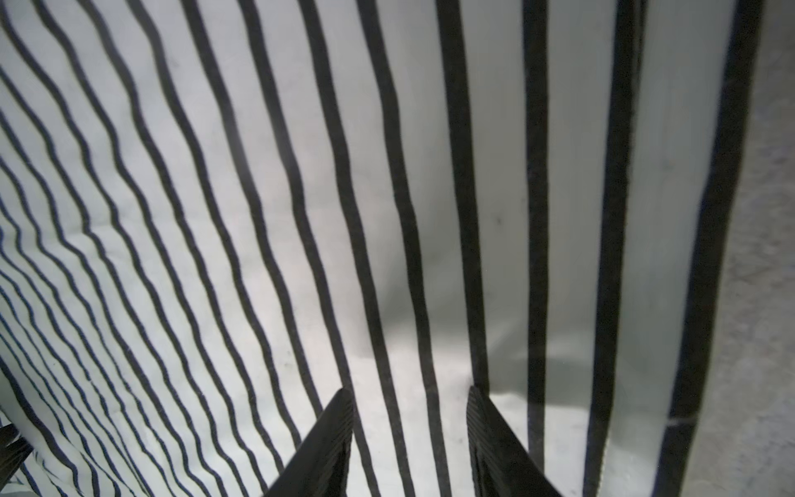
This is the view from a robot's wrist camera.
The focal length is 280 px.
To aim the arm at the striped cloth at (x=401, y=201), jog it 0.0 inches left and 2.4 inches up.
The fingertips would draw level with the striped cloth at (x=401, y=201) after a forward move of 0.8 inches.
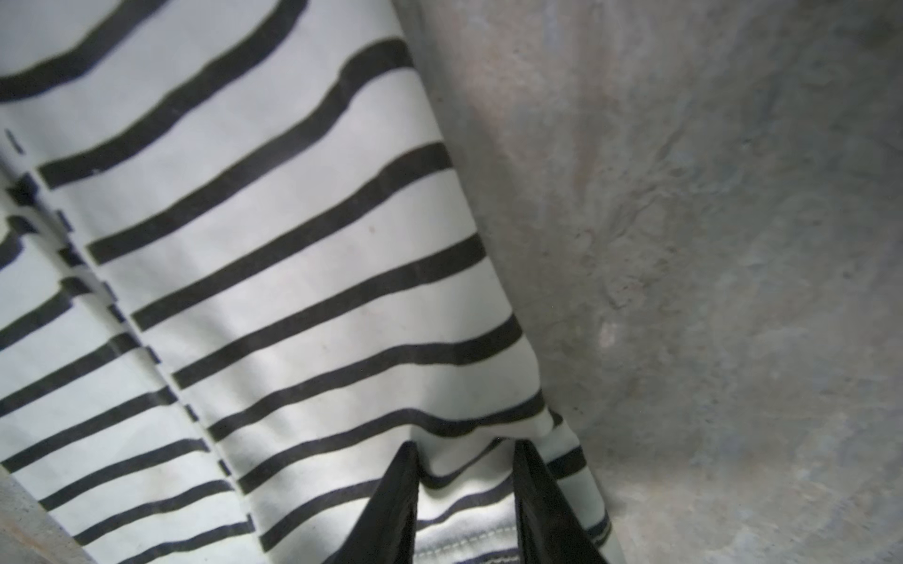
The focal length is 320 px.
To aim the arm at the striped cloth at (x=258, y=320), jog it 2.1 inches left and 1.6 inches up.
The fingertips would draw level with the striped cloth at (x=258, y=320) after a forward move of 0.3 inches.
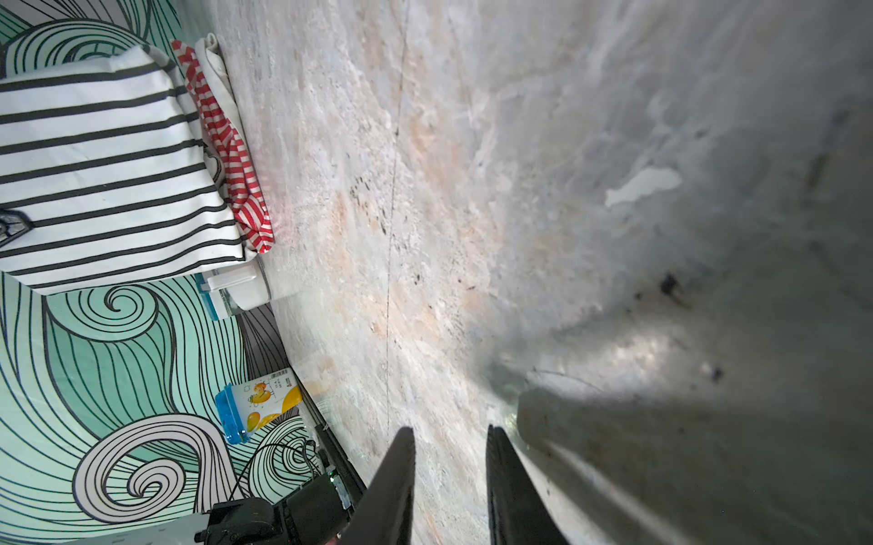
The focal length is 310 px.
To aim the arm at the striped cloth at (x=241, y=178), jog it 7.8 inches left and 1.0 inches up.
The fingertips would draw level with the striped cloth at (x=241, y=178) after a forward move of 9.6 inches.
